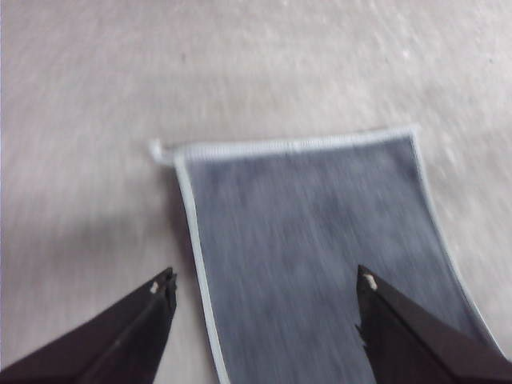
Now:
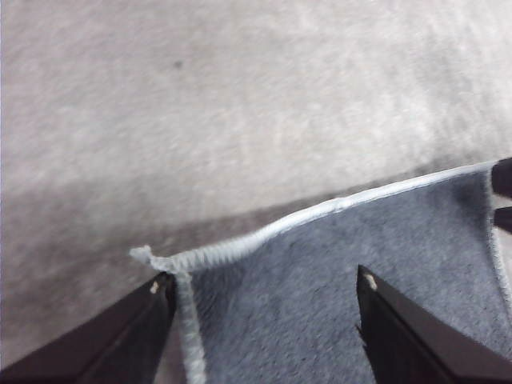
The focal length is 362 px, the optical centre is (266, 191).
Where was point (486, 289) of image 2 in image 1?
[418, 223]
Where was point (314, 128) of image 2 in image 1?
[275, 99]
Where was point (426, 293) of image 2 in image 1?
[361, 214]
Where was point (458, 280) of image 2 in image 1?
[392, 214]
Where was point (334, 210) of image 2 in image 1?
[287, 150]
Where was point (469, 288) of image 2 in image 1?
[401, 219]
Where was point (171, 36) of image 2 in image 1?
[179, 40]
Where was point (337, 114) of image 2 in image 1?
[292, 91]
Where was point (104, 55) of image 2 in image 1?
[140, 49]
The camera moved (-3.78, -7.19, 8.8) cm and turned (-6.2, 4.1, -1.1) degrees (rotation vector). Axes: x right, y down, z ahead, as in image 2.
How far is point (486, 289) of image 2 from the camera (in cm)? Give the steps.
In image 1: (418, 223)
Lens distortion: small
Without the rotation = (418, 223) rotated by (6.2, -4.1, 1.1) degrees = (388, 186)
Shift in y = 186 - 289 = -103 px
Pixels from centre = 186 - 191 = -5 px
Depth = (focal length · move down - pixels from centre · move ahead) / shift = (362 · (-7.19) - (-5) · 8.8) / (-103) = (-2602.78 - (-44)) / (-103) = -2558.78 / (-103) = 24.8 cm
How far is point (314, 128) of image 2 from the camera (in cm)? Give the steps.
In image 1: (275, 99)
Lens distortion: small
Without the rotation = (275, 99) rotated by (6.2, -4.1, 1.1) degrees = (251, 56)
Shift in y = 56 - 128 = -72 px
Pixels from centre = 56 - 191 = -135 px
Depth = (focal length · move down - pixels from centre · move ahead) / shift = (362 · (-7.19) - (-135) · 8.8) / (-72) = (-2602.78 - (-1188)) / (-72) = -1414.78 / (-72) = 19.6 cm
